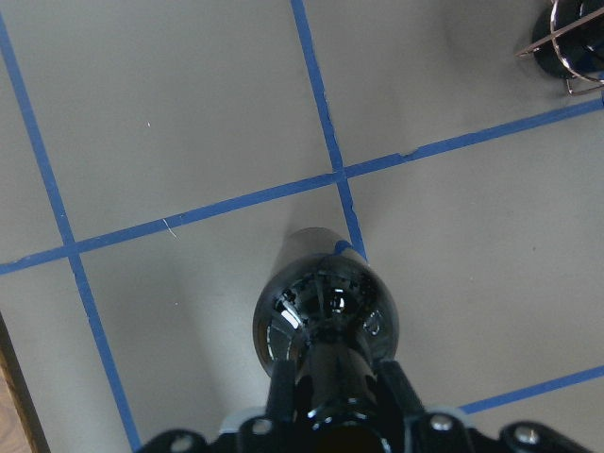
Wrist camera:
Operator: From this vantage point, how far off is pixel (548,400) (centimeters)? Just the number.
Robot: 40
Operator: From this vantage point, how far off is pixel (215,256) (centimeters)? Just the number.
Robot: 38
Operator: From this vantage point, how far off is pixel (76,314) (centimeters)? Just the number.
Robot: 38
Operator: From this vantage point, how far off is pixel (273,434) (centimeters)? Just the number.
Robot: 11
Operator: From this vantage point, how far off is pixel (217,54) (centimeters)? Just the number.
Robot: 36
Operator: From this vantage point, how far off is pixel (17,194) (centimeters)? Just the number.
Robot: 37
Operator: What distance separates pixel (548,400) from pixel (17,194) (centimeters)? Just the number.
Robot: 51
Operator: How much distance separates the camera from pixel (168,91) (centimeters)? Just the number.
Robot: 36
